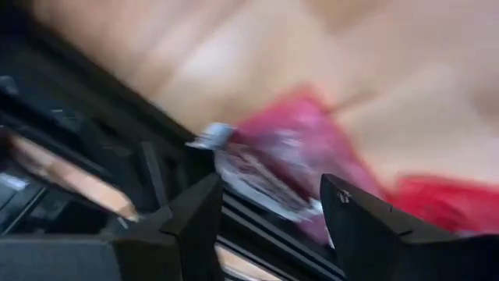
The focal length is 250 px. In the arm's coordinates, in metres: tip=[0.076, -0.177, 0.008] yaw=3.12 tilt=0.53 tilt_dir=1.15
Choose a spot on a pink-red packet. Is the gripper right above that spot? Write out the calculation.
Pink-red packet: pixel (312, 148)
Going straight down, the gripper lands at: (282, 144)
Error right in the image ≈ 0.015 m
Error up in the image ≈ 0.000 m
Image right, in the arm's axes = (cos(yaw), sin(yaw)) = (cos(3.12), sin(3.12)) = (-1.000, 0.022)
Image up, in the arm's axes = (-sin(yaw), cos(yaw)) = (-0.022, -1.000)
Move = error right * image right + error up * image up = 0.015 * (-1.000, 0.022) + 0.000 * (-0.022, -1.000) = (-0.015, 0.000) m
Target = tip + move = (0.076, -0.177) + (-0.015, 0.000) = (0.061, -0.177) m
Length of the move = sqrt((-0.015)^2 + 0.000^2) = 0.015 m
Lined up (within 0.02 m)? 0.015 < 0.02, so yes
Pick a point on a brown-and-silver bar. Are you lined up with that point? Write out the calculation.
Brown-and-silver bar: pixel (235, 157)
Going straight down, the gripper lands at: (282, 144)
Error right in the image ≈ -0.023 m
Error up in the image ≈ -0.006 m
Image right, in the arm's axes = (cos(yaw), sin(yaw)) = (cos(3.12), sin(3.12)) = (-1.000, 0.022)
Image up, in the arm's axes = (-sin(yaw), cos(yaw)) = (-0.022, -1.000)
Move = error right * image right + error up * image up = -0.023 * (-1.000, 0.022) + (-0.006) * (-0.022, -1.000) = (0.023, 0.005) m
Target = tip + move = (0.076, -0.177) + (0.023, 0.005) = (0.099, -0.172) m
Length of the move = sqrt(0.023^2 + 0.005^2) = 0.024 m
Lined up (within 0.02 m)? 0.024 >= 0.02, so no
